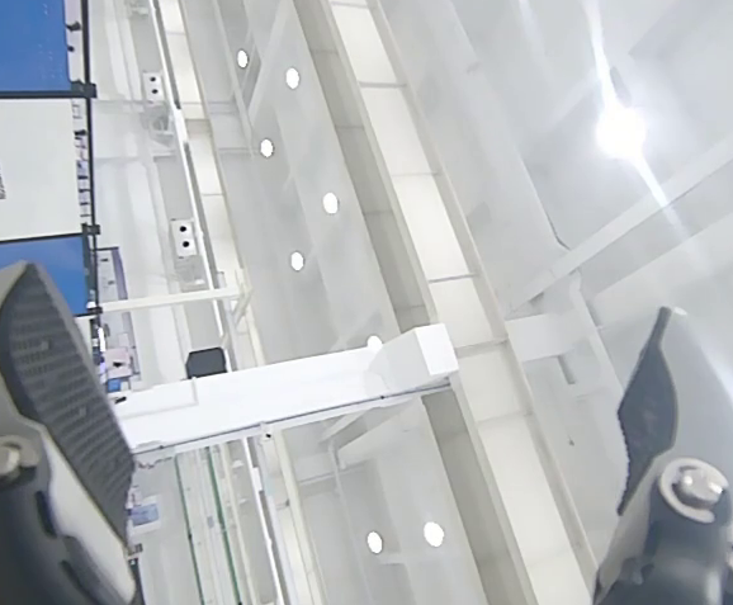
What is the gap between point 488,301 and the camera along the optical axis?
530.2 cm

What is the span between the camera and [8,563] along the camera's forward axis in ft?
0.235

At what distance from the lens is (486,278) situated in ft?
17.504

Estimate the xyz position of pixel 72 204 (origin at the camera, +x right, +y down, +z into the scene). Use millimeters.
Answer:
(-1820, -607, 3683)

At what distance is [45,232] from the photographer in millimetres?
3866

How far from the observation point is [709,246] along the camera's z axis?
3.691 metres

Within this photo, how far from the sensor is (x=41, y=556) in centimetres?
7.3

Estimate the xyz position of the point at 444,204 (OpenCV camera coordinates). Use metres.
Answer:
(0.711, -0.882, 5.460)

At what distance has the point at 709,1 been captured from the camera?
340.7 centimetres

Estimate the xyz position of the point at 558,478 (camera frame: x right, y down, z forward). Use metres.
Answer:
(1.548, 1.421, 4.923)

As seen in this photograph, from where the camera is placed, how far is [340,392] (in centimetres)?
540.5

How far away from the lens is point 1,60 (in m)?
2.587
